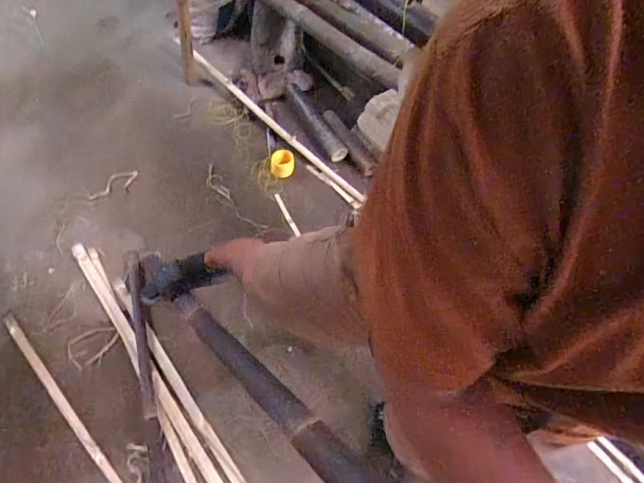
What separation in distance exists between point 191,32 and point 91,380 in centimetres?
173.4

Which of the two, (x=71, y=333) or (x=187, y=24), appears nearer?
(x=71, y=333)

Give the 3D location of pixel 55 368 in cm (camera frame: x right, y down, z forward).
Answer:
(-85.4, 40.3, 135.6)

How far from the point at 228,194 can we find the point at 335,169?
48.5 cm

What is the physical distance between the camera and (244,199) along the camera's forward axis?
69.17 inches

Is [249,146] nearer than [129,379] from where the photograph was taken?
No

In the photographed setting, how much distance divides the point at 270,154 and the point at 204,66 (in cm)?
68.2

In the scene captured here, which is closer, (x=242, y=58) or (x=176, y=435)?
(x=176, y=435)

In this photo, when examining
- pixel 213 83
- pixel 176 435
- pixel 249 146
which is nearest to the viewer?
pixel 176 435

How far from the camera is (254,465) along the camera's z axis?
1.312 meters

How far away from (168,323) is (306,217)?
0.686 meters

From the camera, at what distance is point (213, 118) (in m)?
1.985

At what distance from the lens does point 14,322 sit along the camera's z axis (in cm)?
140.0

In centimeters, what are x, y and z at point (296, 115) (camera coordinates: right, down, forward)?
(-14.5, -68.4, 231.3)

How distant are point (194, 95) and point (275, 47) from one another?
1.580 ft

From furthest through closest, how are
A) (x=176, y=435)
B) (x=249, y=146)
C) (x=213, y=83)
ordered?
(x=213, y=83), (x=249, y=146), (x=176, y=435)

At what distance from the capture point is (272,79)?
86.28 inches

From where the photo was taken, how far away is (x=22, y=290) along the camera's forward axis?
4.768 feet

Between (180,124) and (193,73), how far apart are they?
333mm

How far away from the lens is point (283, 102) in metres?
2.244

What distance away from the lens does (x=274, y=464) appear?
1326mm

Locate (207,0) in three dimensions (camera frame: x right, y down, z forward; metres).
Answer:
(-0.610, -1.279, 2.183)

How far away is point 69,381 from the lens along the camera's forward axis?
1.347 meters
